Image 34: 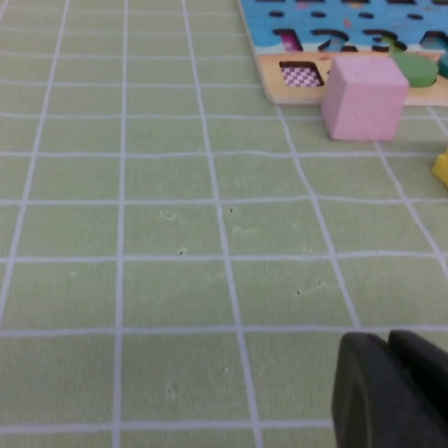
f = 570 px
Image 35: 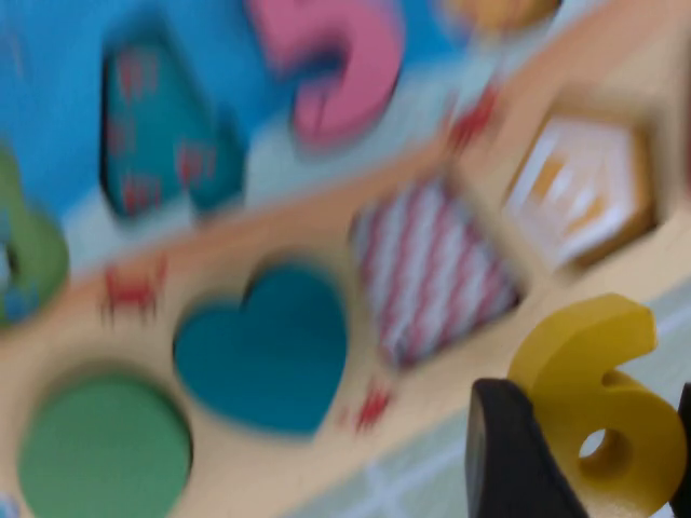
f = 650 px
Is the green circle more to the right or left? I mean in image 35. left
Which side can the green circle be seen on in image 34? right
